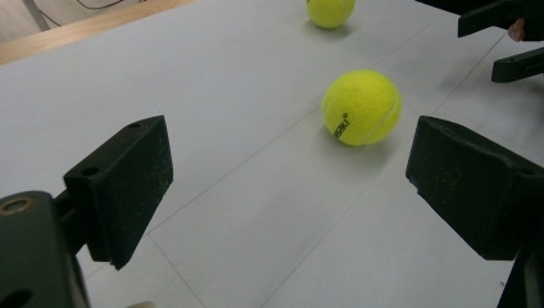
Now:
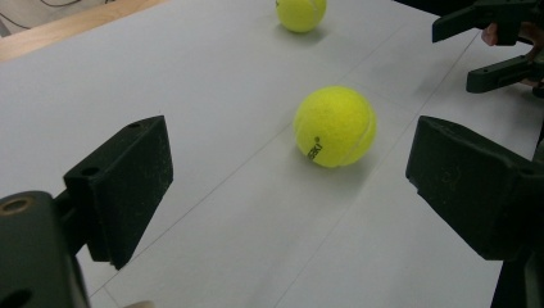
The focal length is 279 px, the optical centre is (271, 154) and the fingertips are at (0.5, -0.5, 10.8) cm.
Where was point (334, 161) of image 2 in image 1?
[359, 138]
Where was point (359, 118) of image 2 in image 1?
[386, 97]
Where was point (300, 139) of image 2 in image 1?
[329, 116]
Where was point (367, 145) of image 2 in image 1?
[392, 124]
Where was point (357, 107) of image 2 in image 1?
[383, 86]
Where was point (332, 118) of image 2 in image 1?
[360, 96]
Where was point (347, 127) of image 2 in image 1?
[373, 104]
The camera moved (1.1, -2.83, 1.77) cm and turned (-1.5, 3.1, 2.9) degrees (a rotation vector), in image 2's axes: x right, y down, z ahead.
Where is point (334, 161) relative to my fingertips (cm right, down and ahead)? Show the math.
In image 1: (359, 138)
Lens distortion: small
With the camera's turn undone = (359, 138) rotated by (1.5, -3.1, -2.9) degrees = (342, 127)
Parallax in y = 127 - 161 = -34 px
Pixels from centre = 127 - 154 = -27 px
Depth = (focal length * move down - pixels from centre * move ahead) / parallax = (279 * (-2.83) - (-27) * 1.77) / (-34) = (-789.57 - (-47.79)) / (-34) = -741.78 / (-34) = 21.8 cm
Right of the camera = (x - centre x) * depth / focal length = (334 - 271) * 21.8 / 279 = 4.9 cm
Down from the camera = (y - centre y) * depth / focal length = (161 - 154) * 21.8 / 279 = 0.5 cm
From the fingertips = (right, down, depth) - fingertips = (4.9, 0.5, 21.8) - (0.5, -0.5, 10.8) = (4.4, 1.0, 11.0) cm
Between the fingers? no
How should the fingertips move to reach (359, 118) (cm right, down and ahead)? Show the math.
In image 1: (386, 97)
Lens distortion: small
With the camera's turn undone = (386, 97) rotated by (1.5, -3.1, -2.9) degrees = (366, 85)
Parallax in y = 85 - 118 = -33 px
Pixels from centre = 85 - 154 = -69 px
Depth = (focal length * move down - pixels from centre * move ahead) / parallax = (279 * (-2.83) - (-69) * 1.77) / (-33) = (-789.57 - (-122.13)) / (-33) = -667.44 / (-33) = 20.2 cm
Right of the camera = (x - centre x) * depth / focal length = (359 - 271) * 20.2 / 279 = 6.4 cm
Down from the camera = (y - centre y) * depth / focal length = (118 - 154) * 20.2 / 279 = -2.6 cm
From the fingertips = (right, down, depth) - fingertips = (6.4, -2.6, 20.2) - (0.5, -0.5, 10.8) = (5.9, -2.1, 9.4) cm
Between the fingers? no
